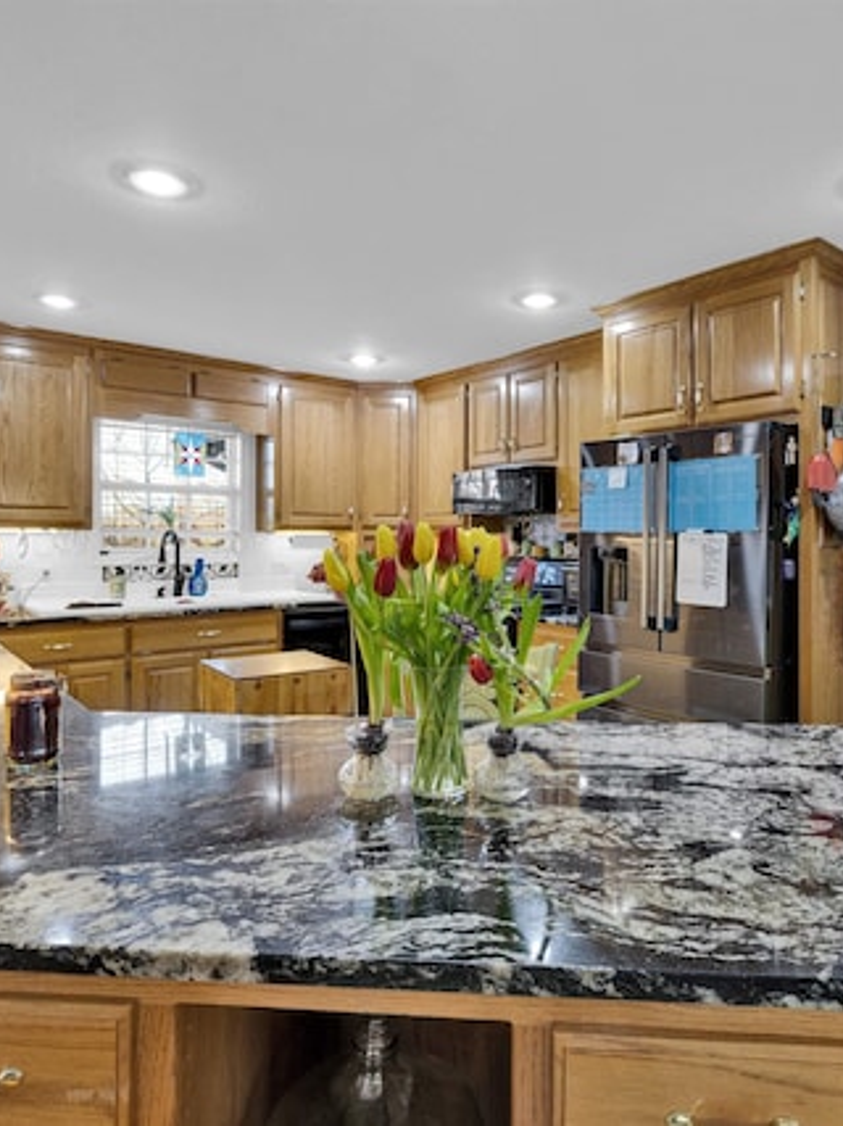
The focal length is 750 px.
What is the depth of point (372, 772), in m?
1.070
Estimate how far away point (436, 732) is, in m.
1.092
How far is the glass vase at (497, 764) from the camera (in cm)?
109.6
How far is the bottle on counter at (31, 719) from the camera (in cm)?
124.0
